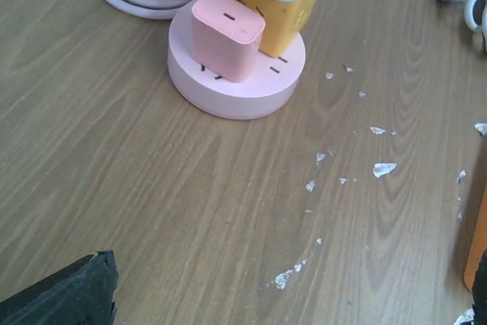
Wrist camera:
Planning a pinch grasp on the pink plug at (227, 29): how wide is it? -> 4.4 centimetres
distance camera the pink plug at (227, 29) -> 22.6 centimetres
